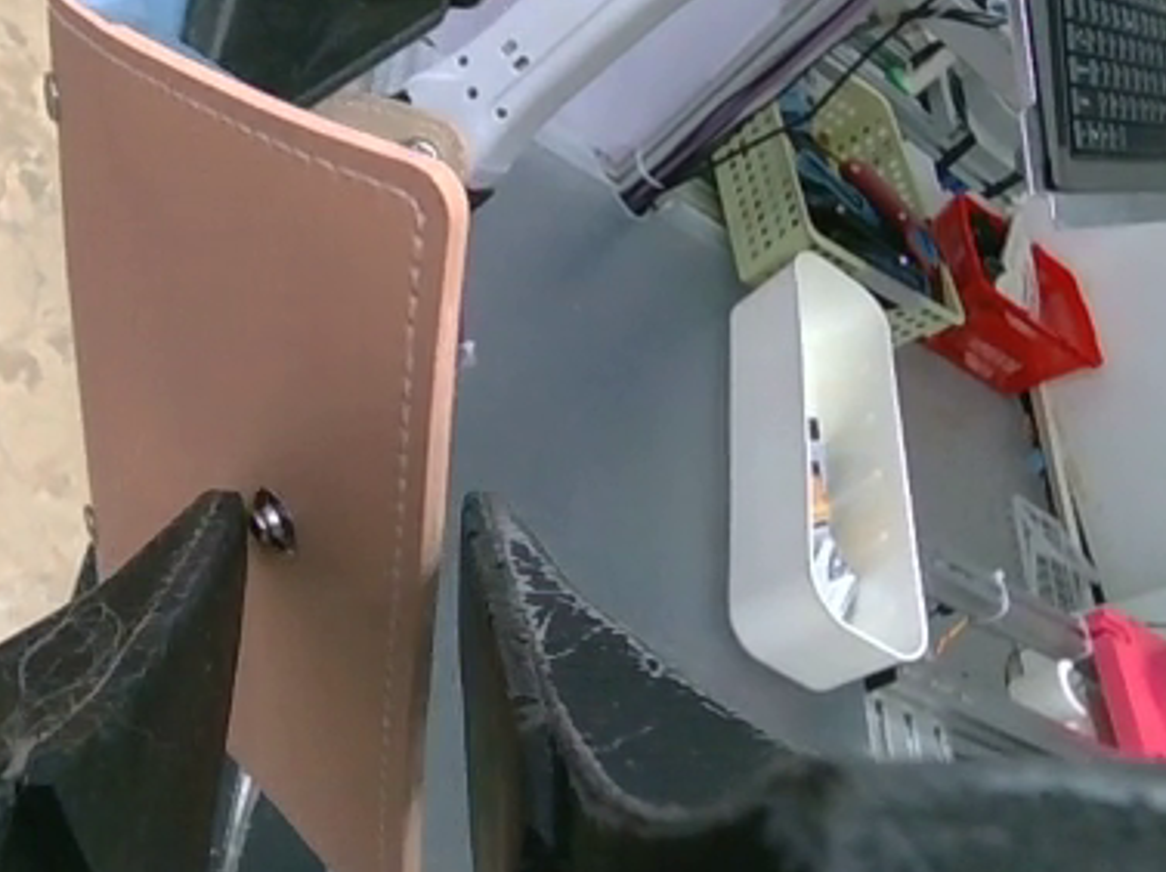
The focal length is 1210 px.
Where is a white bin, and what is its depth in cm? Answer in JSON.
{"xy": [811, 335], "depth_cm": 94.4}
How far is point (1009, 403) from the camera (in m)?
3.125
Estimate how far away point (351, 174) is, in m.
0.131
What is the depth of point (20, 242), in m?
0.650
